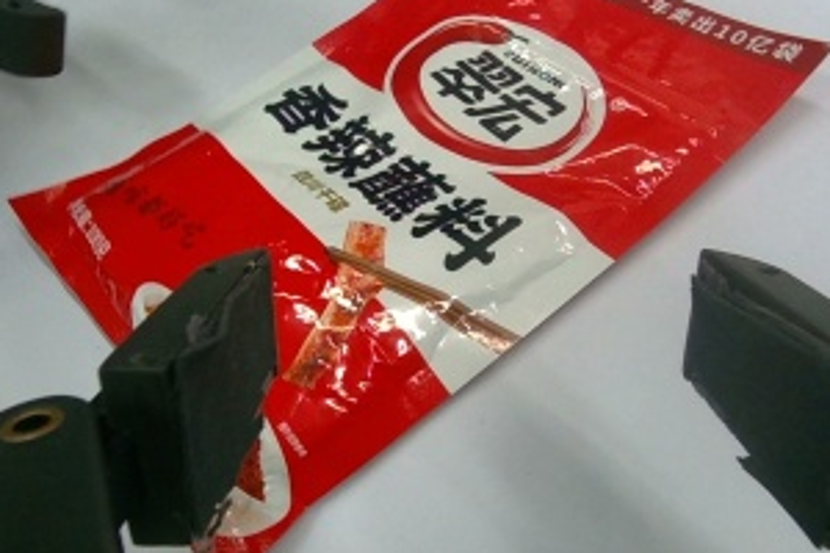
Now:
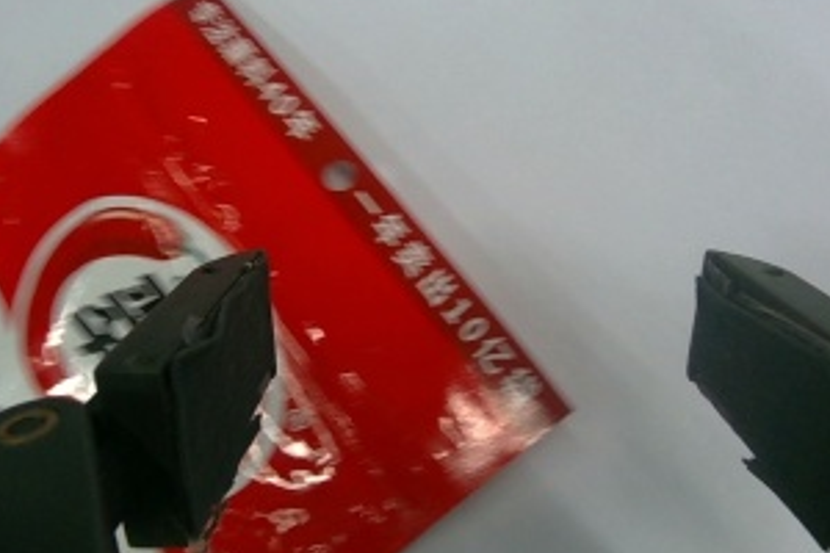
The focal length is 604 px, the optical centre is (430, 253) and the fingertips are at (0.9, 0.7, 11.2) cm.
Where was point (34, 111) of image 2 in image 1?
out of view
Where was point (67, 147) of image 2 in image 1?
[414, 6]
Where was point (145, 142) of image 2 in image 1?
out of view
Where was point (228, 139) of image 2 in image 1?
out of view
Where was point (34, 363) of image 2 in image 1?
[402, 105]
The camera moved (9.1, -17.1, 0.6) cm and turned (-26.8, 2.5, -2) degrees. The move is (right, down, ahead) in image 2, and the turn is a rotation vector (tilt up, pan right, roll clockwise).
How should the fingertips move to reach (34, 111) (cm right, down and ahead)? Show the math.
Same point in image 1: out of view, so can't triangulate
Estimated depth ~ 17.2 cm
Right of the camera = (x - centre x) * depth / focal length = (34 - 430) * 17.2 / 604 = -11.3 cm
Down from the camera = (y - centre y) * depth / focal length = (111 - 253) * 17.2 / 604 = -4.0 cm
Offset = (right, down, depth) - fingertips = (-11.3, -4.0, 17.2) - (0.9, 0.7, 11.2) = (-12.2, -4.7, 6.0) cm
If I closed now, would that point be between the fingertips? no
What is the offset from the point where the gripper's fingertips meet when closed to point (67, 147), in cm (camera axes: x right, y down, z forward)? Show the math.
Same point in image 1: (414, 6)
Lens distortion: small
With the camera's turn undone = (414, 6) rotated by (26.8, -2.5, 2) degrees = (394, -445)
Parallax in y = -445 - 147 = -592 px
Pixels from centre = -445 - 253 = -698 px
Depth = (focal length * move down - pixels from centre * move ahead) / parallax = (604 * (-17.1) - (-698) * 0.6) / (-592) = (-10328.4 - (-418.8)) / (-592) = -9909.6 / (-592) = 16.7 cm
Right of the camera = (x - centre x) * depth / focal length = (67 - 430) * 16.7 / 604 = -10.0 cm
Down from the camera = (y - centre y) * depth / focal length = (147 - 253) * 16.7 / 604 = -2.9 cm
Offset = (right, down, depth) - fingertips = (-10.0, -2.9, 16.7) - (0.9, 0.7, 11.2) = (-10.9, -3.6, 5.5) cm
If I closed now, would that point be between the fingertips? no
